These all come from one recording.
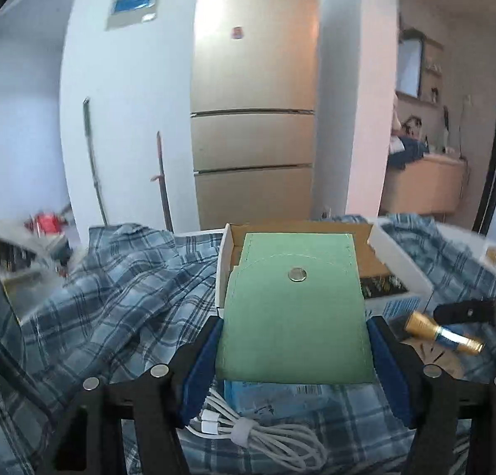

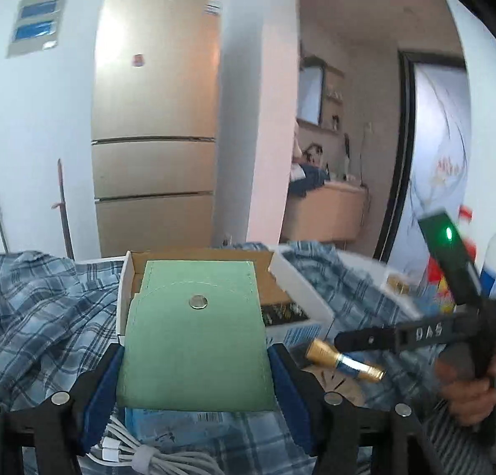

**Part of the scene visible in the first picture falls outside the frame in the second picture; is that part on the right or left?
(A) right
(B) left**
B

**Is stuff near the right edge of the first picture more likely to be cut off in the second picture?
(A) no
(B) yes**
A

